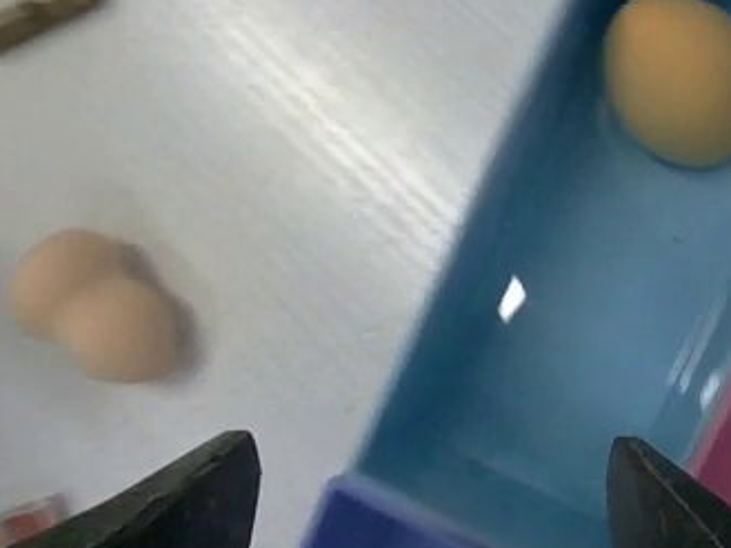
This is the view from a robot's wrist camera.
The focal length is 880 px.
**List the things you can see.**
Blue bin, yellow-orange rounded object, tan two-lobed object, dark gripper fingers, pale surface, partial items at the edges.

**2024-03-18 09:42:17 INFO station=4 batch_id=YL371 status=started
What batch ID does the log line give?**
The batch ID in the log line is YL371.

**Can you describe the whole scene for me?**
A gripper's two dark fingers reach in from the bottom of a slightly blurry view of a pale, shiny surface. A blue tray or bin fills much of the right side with a rounded yellow-orange object inside it, and a tan two-lobed object lies on the surface to the left. Parts of a few other items show at the edges.

**the depth at the point at (432,462)? (in cm)**
around 25.3 centimetres

**How far into the scene is the spot at pixel (558,393), counting from the camera? (in cm)**
around 26.9 centimetres

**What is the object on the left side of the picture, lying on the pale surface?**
It is a light brown object shaped like two rounded lobes joined together, a bit like a peanut.

